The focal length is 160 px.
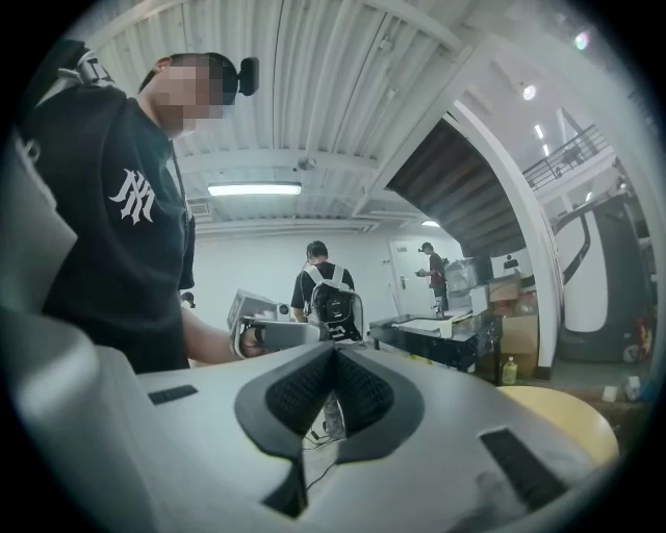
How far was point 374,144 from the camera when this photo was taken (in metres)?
1.664

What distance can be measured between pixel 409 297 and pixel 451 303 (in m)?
1.526

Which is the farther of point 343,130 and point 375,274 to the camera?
point 375,274

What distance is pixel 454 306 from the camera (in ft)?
6.153

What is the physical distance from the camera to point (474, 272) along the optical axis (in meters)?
1.660

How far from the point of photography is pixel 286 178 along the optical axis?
208.1cm

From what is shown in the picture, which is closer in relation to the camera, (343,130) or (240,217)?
(343,130)

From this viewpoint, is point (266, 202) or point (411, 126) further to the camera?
point (266, 202)

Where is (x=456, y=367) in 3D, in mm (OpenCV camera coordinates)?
(610, 518, 570)

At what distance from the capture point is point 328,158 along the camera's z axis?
5.656 feet

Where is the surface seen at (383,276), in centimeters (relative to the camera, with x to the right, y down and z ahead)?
(113.6, 29.5, 341.0)

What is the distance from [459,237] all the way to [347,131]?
2.565m

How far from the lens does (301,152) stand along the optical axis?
1.644m

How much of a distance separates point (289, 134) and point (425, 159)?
5.553ft

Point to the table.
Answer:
(562, 411)

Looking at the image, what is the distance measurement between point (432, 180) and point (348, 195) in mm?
1325

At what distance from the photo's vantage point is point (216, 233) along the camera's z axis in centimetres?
265.5

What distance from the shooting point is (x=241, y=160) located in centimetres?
147.8
